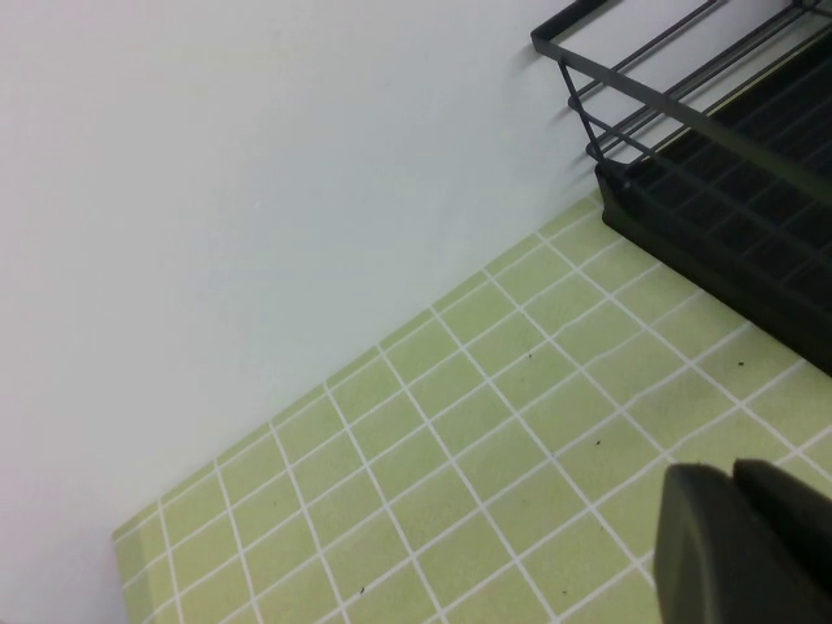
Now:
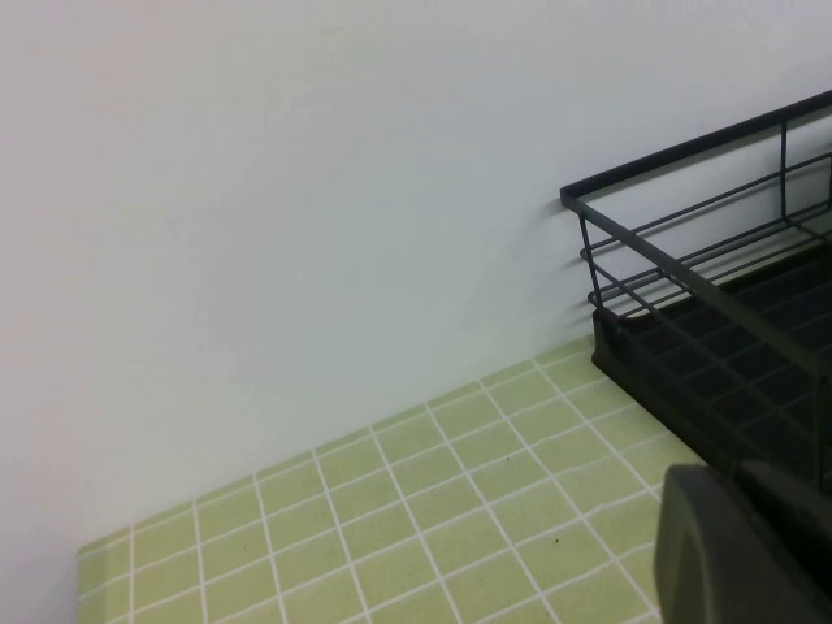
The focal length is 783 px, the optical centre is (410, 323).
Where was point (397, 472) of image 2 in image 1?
[415, 392]
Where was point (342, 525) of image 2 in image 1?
[370, 463]
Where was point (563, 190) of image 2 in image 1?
[534, 34]
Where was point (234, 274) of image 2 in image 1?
[183, 228]
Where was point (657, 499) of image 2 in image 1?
[700, 374]
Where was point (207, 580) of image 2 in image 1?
[245, 546]
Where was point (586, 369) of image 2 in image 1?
[599, 233]
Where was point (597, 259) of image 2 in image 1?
[586, 106]
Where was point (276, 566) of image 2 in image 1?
[311, 519]
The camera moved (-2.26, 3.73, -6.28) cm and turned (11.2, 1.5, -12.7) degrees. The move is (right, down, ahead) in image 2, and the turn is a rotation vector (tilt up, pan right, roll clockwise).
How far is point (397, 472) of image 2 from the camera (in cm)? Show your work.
Match in image 1: (415, 392)
Lens distortion: small
Without the rotation = (415, 392) rotated by (-11.2, -1.5, 12.7) degrees = (361, 547)
Shift in y = 547 - 472 = 75 px
Pixels from centre = 547 - 323 = 224 px
Depth = (focal length * move down - pixels from centre * move ahead) / shift = (783 * 3.73 - 224 * (-6.28)) / 75 = (2920.59 - (-1406.72)) / 75 = 4327.31 / 75 = 57.7 cm
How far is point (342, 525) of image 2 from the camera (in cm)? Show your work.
Match in image 1: (370, 463)
Lens distortion: small
Without the rotation = (370, 463) rotated by (-11.2, -1.5, 12.7) degrees = (298, 612)
Shift in y = 612 - 525 = 87 px
Pixels from centre = 612 - 323 = 289 px
Depth = (focal length * move down - pixels from centre * move ahead) / shift = (783 * 3.73 - 289 * (-6.28)) / 87 = (2920.59 - (-1814.92)) / 87 = 4735.51 / 87 = 54.4 cm
